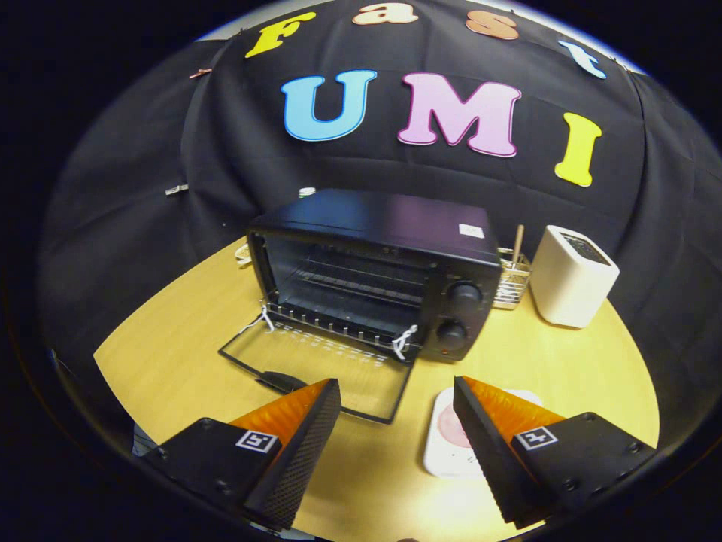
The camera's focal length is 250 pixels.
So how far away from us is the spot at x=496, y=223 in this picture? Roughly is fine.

~701 mm

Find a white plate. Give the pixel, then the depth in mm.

x=446, y=444, 199 mm

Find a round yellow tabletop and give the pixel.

x=574, y=369

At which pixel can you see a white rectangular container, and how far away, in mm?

x=572, y=277, 306 mm

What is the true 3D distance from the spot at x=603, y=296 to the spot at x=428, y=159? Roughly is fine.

~625 mm

